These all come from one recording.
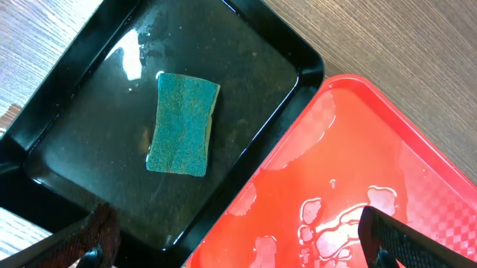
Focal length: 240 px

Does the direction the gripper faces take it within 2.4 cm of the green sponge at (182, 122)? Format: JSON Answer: {"estimate": false}
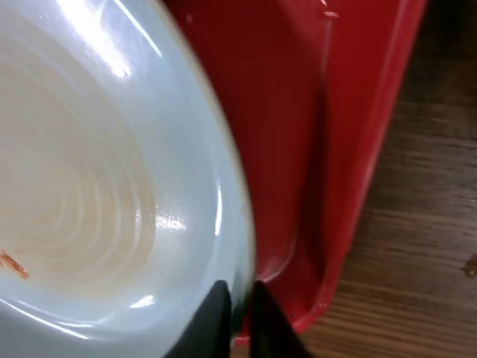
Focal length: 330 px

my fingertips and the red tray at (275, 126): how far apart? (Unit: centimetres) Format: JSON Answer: {"estimate_cm": 5.0}
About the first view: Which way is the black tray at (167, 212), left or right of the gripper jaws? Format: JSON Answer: {"estimate": "left"}
